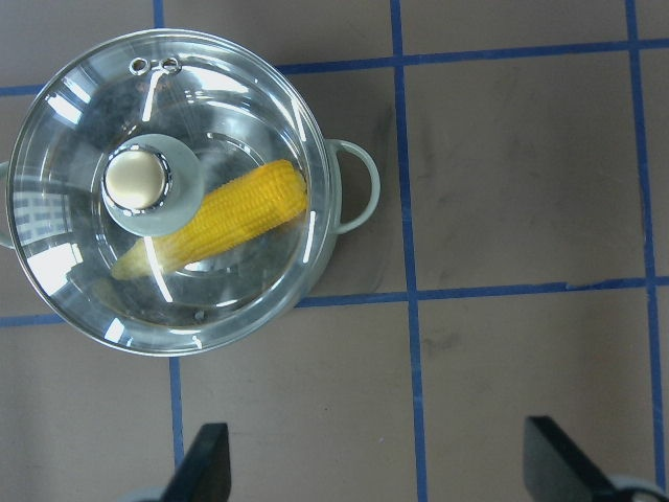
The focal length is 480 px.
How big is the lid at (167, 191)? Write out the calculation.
True size ≈ 24.0 cm
Edges: (129, 34), (207, 349)
Size in pixels = √((207 - 129)² + (349 - 34)²) = 325 px
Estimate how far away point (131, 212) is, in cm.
29.4
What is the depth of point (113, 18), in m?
0.490
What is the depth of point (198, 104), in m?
0.418
